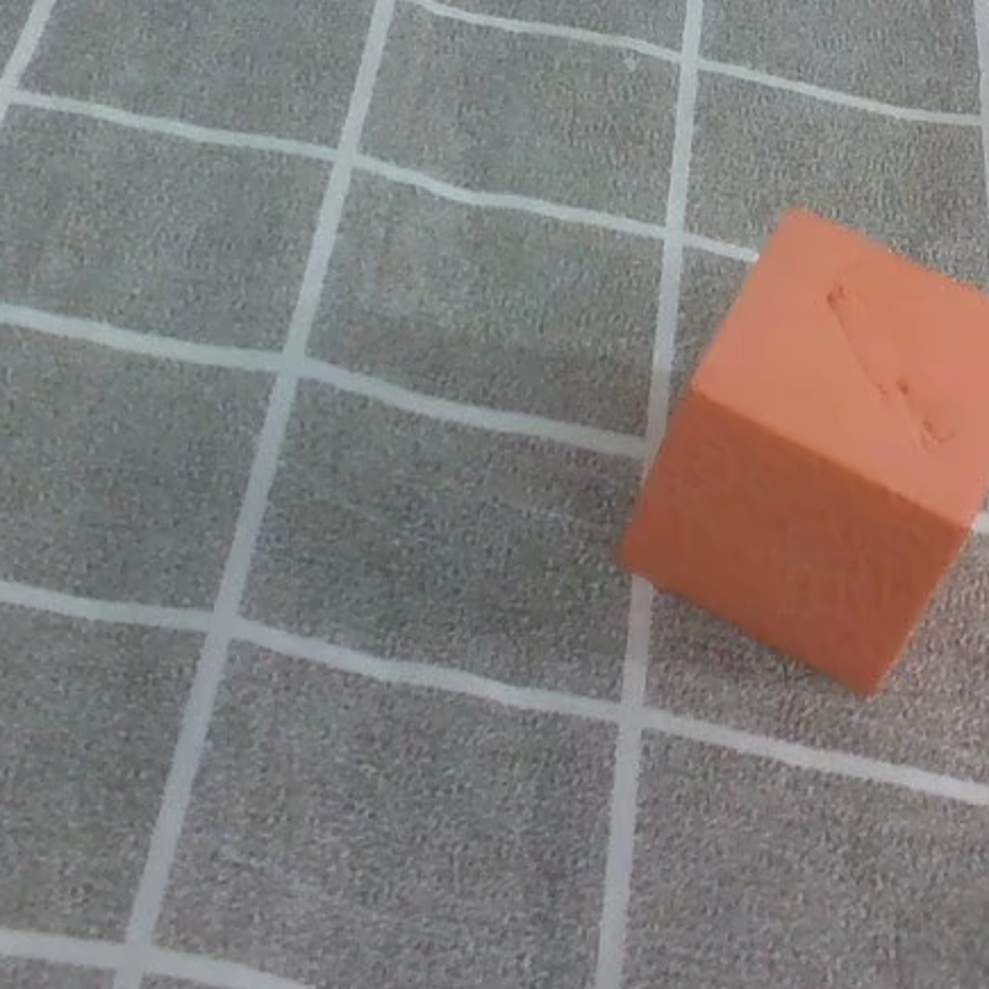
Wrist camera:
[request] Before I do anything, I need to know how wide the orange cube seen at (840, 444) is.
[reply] ~0.034 m
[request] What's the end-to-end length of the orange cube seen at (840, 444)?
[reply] ~0.049 m
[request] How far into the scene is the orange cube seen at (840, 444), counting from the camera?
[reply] ~0.226 m
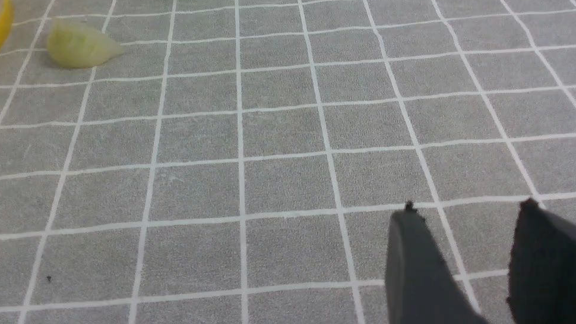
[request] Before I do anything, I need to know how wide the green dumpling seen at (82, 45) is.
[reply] ~0.028 m
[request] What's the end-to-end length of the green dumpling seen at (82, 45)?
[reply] ~0.049 m
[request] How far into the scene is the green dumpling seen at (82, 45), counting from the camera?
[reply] ~0.354 m
